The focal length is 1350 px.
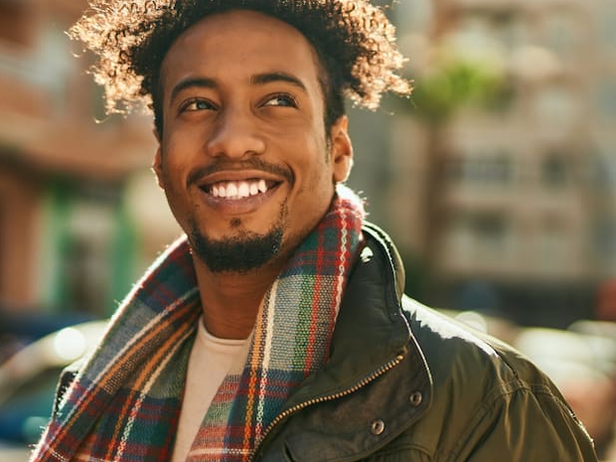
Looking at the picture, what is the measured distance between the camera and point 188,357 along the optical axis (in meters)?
2.58

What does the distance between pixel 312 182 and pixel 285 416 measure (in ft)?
1.63

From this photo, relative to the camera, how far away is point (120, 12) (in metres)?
2.81

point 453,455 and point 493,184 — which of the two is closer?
point 453,455

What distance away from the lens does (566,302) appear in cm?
5223

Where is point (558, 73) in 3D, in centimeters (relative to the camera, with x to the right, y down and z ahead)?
(955, -603, 5123)

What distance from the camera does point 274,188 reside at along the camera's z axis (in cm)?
237

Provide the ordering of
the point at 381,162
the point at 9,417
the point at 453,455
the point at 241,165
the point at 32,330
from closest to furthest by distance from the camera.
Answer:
the point at 453,455, the point at 241,165, the point at 9,417, the point at 32,330, the point at 381,162

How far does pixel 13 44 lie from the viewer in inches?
981

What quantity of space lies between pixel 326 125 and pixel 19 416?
4.78 meters

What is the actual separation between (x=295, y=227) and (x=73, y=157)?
79.4 ft

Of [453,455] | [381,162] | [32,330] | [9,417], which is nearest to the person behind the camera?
[453,455]

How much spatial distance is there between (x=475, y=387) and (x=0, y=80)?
71.5ft

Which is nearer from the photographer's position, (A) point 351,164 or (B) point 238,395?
(B) point 238,395

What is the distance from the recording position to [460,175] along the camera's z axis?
173 feet

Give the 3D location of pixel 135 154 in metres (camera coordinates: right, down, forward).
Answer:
(-3.45, -1.53, 27.67)

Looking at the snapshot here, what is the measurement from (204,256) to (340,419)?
19.4 inches

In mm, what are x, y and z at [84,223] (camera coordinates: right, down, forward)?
(-4551, -153, 28222)

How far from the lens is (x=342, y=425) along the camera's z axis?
6.68 feet

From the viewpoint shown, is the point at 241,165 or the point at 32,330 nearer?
the point at 241,165

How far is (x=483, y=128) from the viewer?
52.3 meters

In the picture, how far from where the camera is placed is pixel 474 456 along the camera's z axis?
6.49 feet

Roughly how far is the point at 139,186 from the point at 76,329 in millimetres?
23227
